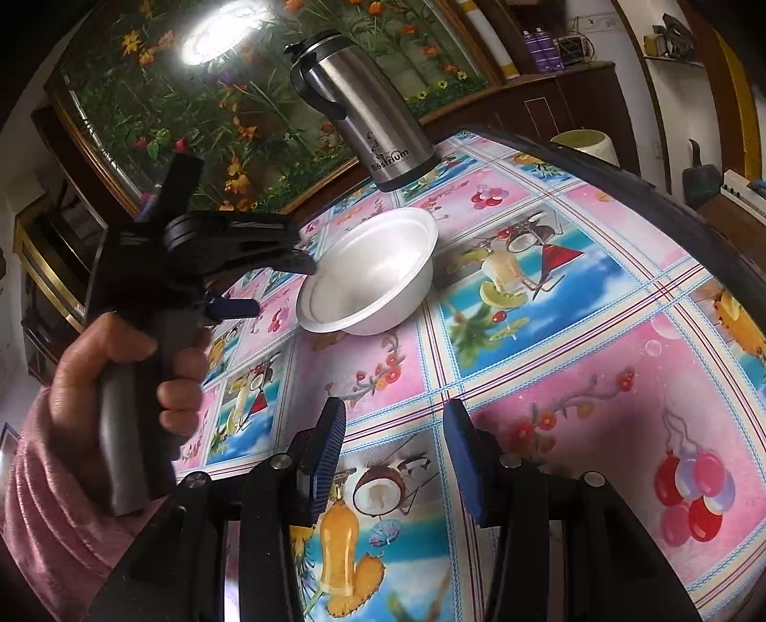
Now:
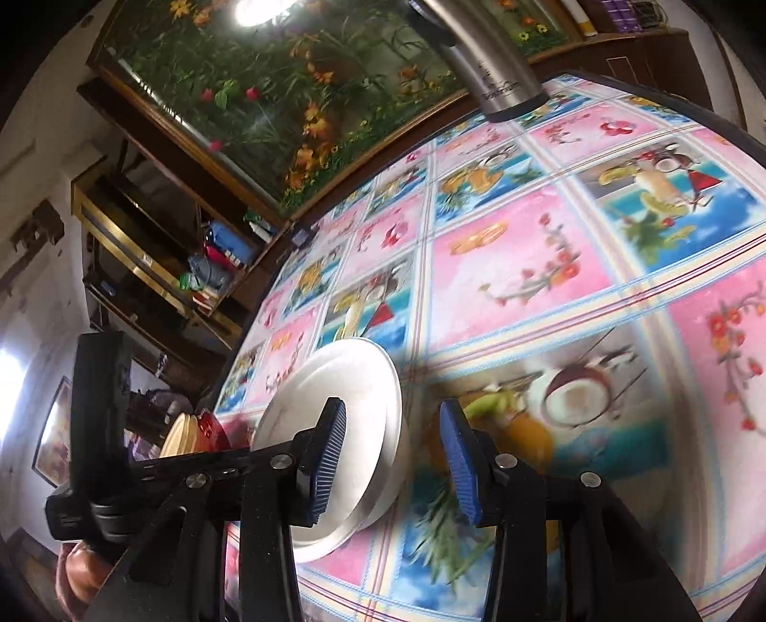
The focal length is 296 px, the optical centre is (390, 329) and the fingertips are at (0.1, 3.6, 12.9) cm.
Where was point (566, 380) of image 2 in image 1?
[372, 478]
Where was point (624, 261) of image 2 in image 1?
[441, 365]
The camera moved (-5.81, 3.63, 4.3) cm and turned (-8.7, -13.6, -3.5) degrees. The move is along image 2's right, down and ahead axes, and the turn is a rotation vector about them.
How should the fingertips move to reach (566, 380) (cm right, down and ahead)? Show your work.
In image 1: (372, 478)
Lens distortion: too large to triangulate
Depth by eye: about 11.6 cm
Right of the camera: about 8.0 cm
Down from the camera: about 2.3 cm
From the fingertips = (right, down, depth) - fingertips = (8.0, 2.3, 11.6) - (0.1, 3.6, 12.9) = (7.9, -1.3, -1.3) cm
If I closed now, would that point be between the fingertips? no
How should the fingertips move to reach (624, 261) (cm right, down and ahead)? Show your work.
In image 1: (441, 365)
Lens distortion: too large to triangulate
Depth by eye: about 12.2 cm
Right of the camera: about 12.9 cm
Down from the camera: about -3.8 cm
From the fingertips = (right, down, depth) - fingertips = (12.9, -3.8, 12.2) - (0.1, 3.6, 12.9) = (12.8, -7.4, -0.7) cm
If I closed now, would that point be between the fingertips? no
